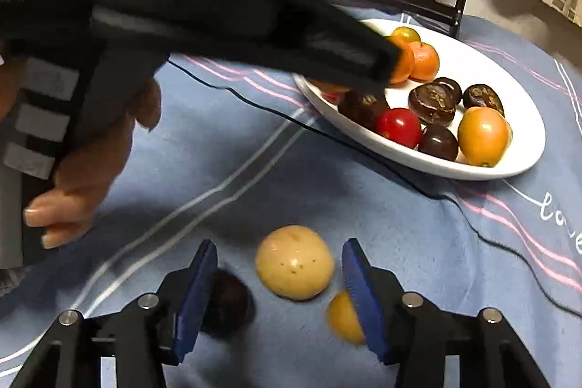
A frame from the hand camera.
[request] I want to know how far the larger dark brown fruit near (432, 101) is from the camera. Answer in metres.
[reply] 0.205 m.
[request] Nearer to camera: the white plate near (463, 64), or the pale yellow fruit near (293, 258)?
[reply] The pale yellow fruit.
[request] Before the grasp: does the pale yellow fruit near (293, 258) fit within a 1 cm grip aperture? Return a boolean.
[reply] False
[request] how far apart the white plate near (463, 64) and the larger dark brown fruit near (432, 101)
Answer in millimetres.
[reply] 134 mm.
